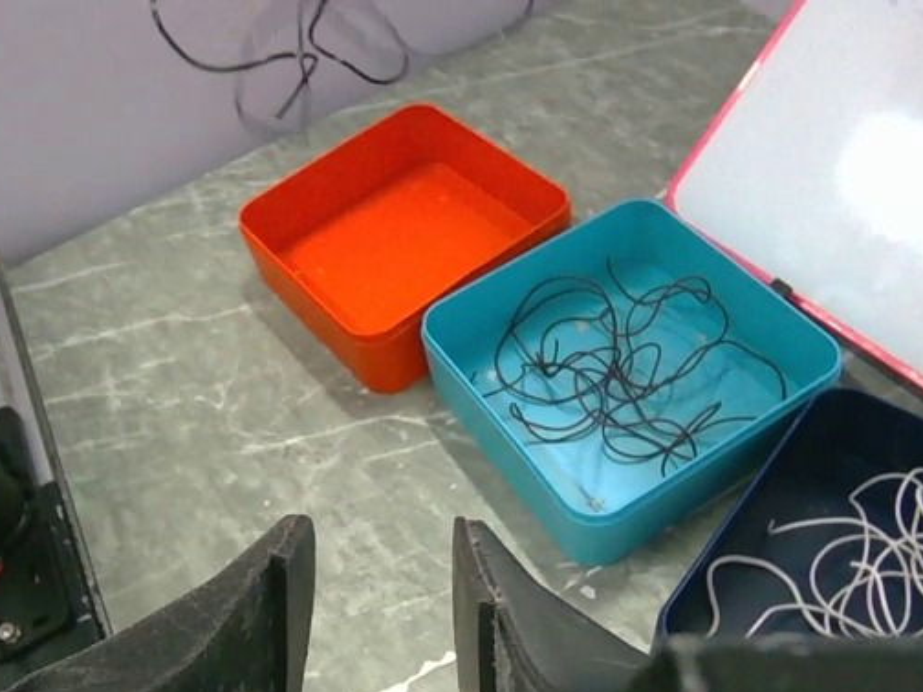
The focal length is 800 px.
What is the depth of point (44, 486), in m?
0.541
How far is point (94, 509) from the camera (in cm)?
53.4
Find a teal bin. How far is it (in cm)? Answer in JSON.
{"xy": [629, 365], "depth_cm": 51.9}
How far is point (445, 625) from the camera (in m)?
0.448
